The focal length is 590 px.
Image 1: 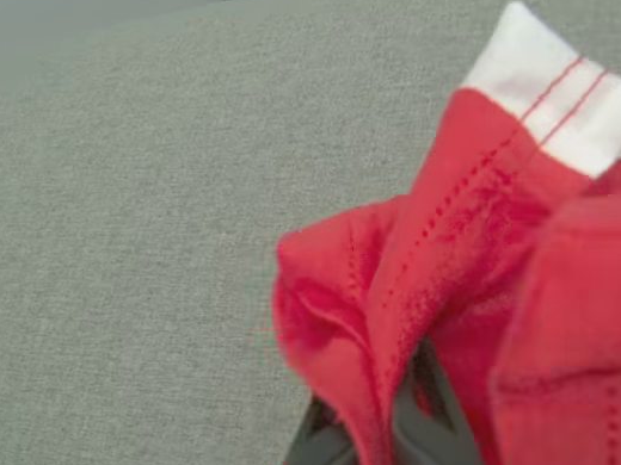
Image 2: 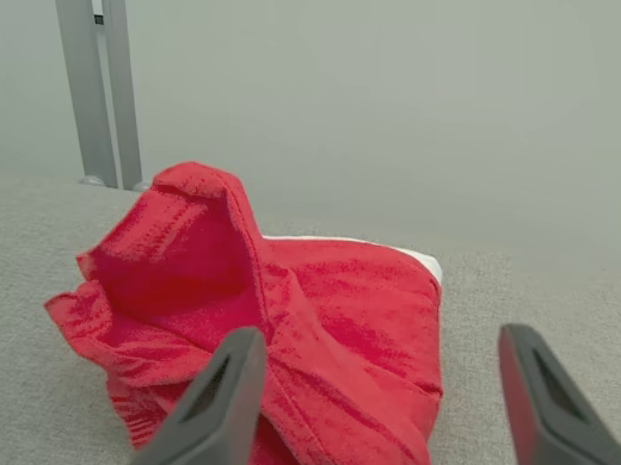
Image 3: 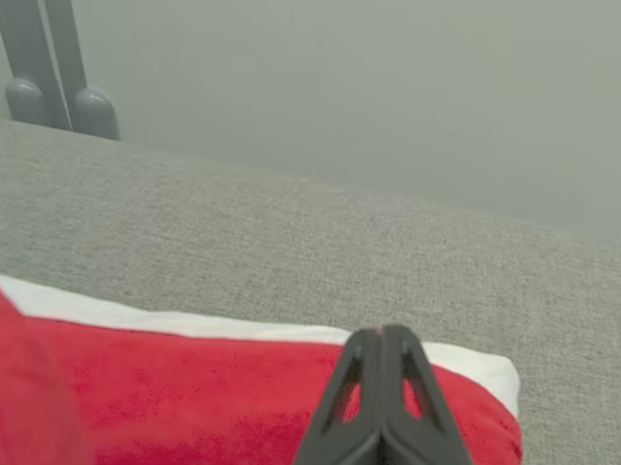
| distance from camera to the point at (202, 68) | 24.0 inches. |
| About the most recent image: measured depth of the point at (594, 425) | 8.3 inches. |
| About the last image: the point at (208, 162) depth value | 13.7 inches. |
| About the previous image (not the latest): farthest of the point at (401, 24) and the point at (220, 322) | The point at (401, 24). |
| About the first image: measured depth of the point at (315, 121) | 10.9 inches. |
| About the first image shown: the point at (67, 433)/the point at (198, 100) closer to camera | The point at (67, 433). |
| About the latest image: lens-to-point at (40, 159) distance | 12.8 inches. |
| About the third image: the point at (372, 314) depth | 9.6 inches. |
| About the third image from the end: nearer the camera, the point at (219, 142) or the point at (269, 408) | The point at (269, 408). |
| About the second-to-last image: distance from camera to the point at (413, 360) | 9.8 inches. |
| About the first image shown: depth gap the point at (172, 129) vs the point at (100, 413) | 2.8 inches. |
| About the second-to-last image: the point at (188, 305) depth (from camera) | 9.6 inches. |
